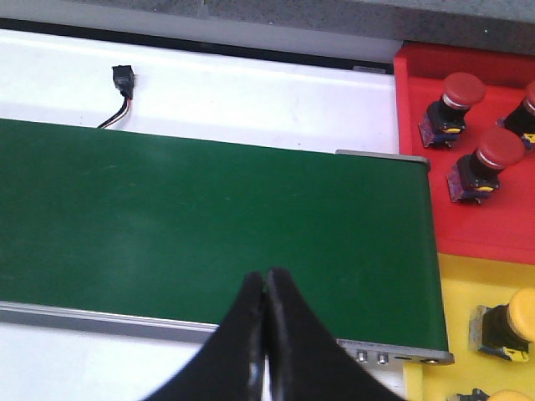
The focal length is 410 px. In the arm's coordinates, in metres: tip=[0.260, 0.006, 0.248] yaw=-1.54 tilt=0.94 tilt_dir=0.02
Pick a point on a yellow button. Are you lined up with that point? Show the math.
Yellow button: at (521, 317)
Going straight down, the gripper lands at: (269, 391)
Error right in the picture ~ 0.167 m
Error up in the picture ~ 0.044 m
Picture right, in the arm's axes = (cos(yaw), sin(yaw)) = (cos(-1.54), sin(-1.54)) = (0.031, -1.000)
Picture up, in the arm's axes = (-sin(yaw), cos(yaw)) = (1.000, 0.031)
Move = error right * picture right + error up * picture up = 0.167 * (0.031, -1.000) + 0.044 * (1.000, 0.031) = (0.049, -0.166) m
Goal = tip + move = (0.260, 0.006) + (0.049, -0.166) = (0.309, -0.160) m
Distance to move = sqrt(0.049**2 + (-0.166)**2) = 0.173 m
Lined up (within 0.02 m)? 0.173 >= 0.02, so no
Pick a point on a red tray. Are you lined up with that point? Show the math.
Red tray: at (493, 230)
Going straight down, the gripper lands at: (269, 391)
Error right in the picture ~ 0.210 m
Error up in the picture ~ 0.144 m
Picture right, in the arm's axes = (cos(yaw), sin(yaw)) = (cos(-1.54), sin(-1.54)) = (0.031, -1.000)
Picture up, in the arm's axes = (-sin(yaw), cos(yaw)) = (1.000, 0.031)
Move = error right * picture right + error up * picture up = 0.210 * (0.031, -1.000) + 0.144 * (1.000, 0.031) = (0.151, -0.206) m
Goal = tip + move = (0.260, 0.006) + (0.151, -0.206) = (0.411, -0.200) m
Distance to move = sqrt(0.151**2 + (-0.206)**2) = 0.255 m
Lined up (within 0.02 m)? 0.255 >= 0.02, so no
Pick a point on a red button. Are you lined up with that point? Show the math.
Red button: at (465, 89)
Going straight down, the gripper lands at: (269, 391)
Error right in the picture ~ 0.178 m
Error up in the picture ~ 0.242 m
Picture right, in the arm's axes = (cos(yaw), sin(yaw)) = (cos(-1.54), sin(-1.54)) = (0.031, -1.000)
Picture up, in the arm's axes = (-sin(yaw), cos(yaw)) = (1.000, 0.031)
Move = error right * picture right + error up * picture up = 0.178 * (0.031, -1.000) + 0.242 * (1.000, 0.031) = (0.248, -0.170) m
Goal = tip + move = (0.260, 0.006) + (0.248, -0.170) = (0.508, -0.164) m
Distance to move = sqrt(0.248**2 + (-0.170)**2) = 0.301 m
Lined up (within 0.02 m)? 0.301 >= 0.02, so no
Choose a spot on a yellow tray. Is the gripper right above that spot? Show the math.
Yellow tray: at (472, 281)
Going straight down, the gripper lands at: (269, 391)
Error right in the picture ~ 0.177 m
Error up in the picture ~ 0.094 m
Picture right, in the arm's axes = (cos(yaw), sin(yaw)) = (cos(-1.54), sin(-1.54)) = (0.031, -1.000)
Picture up, in the arm's axes = (-sin(yaw), cos(yaw)) = (1.000, 0.031)
Move = error right * picture right + error up * picture up = 0.177 * (0.031, -1.000) + 0.094 * (1.000, 0.031) = (0.099, -0.174) m
Goal = tip + move = (0.260, 0.006) + (0.099, -0.174) = (0.359, -0.168) m
Distance to move = sqrt(0.099**2 + (-0.174)**2) = 0.200 m
Lined up (within 0.02 m)? 0.200 >= 0.02, so no
